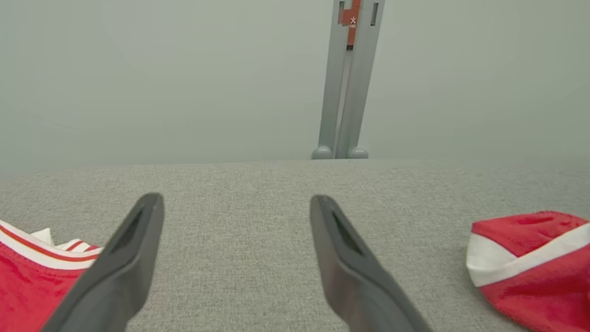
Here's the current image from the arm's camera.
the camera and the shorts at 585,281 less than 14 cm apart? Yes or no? No
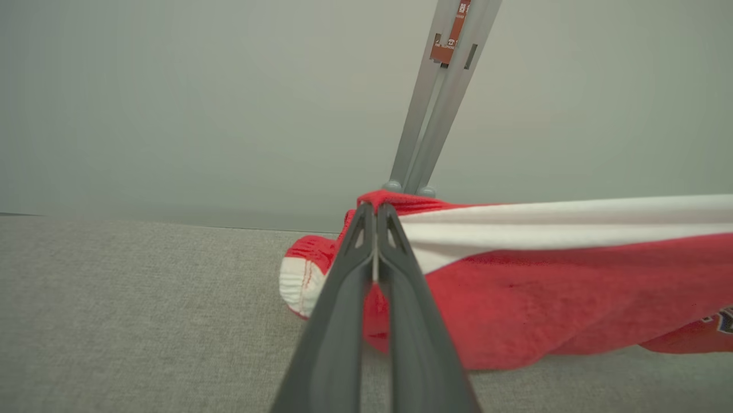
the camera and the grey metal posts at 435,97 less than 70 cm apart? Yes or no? Yes
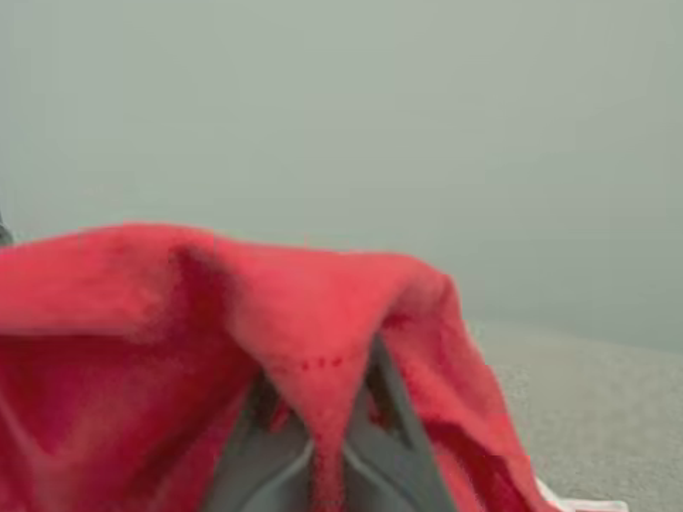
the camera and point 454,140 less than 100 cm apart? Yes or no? Yes
